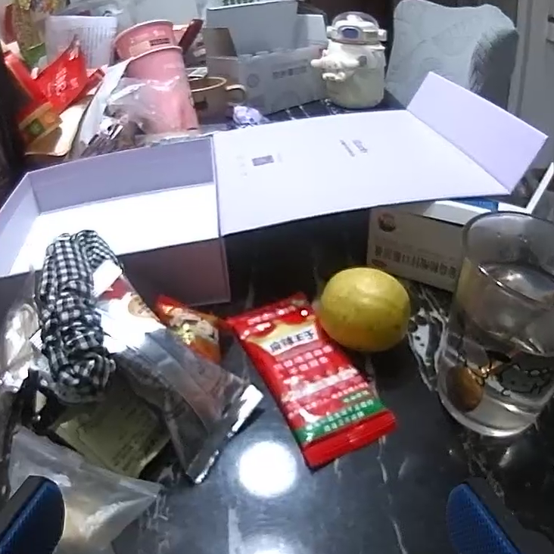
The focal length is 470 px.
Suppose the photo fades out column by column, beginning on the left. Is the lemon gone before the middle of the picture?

no

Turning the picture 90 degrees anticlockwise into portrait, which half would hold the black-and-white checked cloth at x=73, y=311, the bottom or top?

bottom

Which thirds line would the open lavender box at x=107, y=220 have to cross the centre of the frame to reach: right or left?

right

